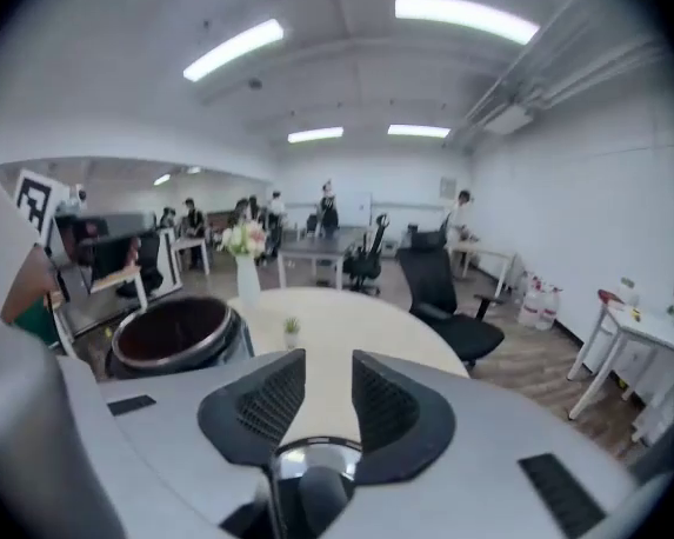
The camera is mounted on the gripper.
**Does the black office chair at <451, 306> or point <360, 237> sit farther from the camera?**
point <360, 237>

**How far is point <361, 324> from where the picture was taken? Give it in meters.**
0.646 m from the camera.

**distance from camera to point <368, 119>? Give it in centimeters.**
The camera is 334.9 cm from point <368, 119>.

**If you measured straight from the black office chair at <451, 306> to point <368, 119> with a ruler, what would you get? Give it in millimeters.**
4309 mm or so.

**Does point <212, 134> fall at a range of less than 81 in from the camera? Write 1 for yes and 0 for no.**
0

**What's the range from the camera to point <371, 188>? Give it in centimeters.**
Its depth is about 458.6 cm.

